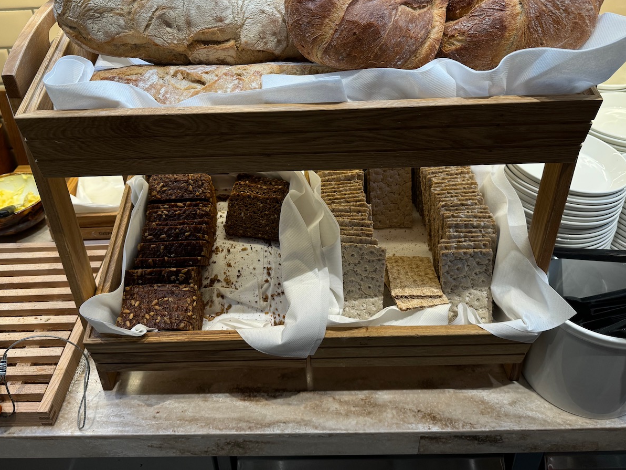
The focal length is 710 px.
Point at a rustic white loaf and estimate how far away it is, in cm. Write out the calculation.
Pixel: (171, 14)
Endpoints: (53, 0), (285, 29)
Size in the image = √((285 - 53)² + (29 - 0)²) = 234 px
Real size ≈ 28.5 cm
Depth = focal length · real size / size in the image = 710 · 28.5 / 234 = 86.5 cm
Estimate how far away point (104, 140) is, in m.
0.798
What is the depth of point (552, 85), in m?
0.765
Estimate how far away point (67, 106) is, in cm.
78.8
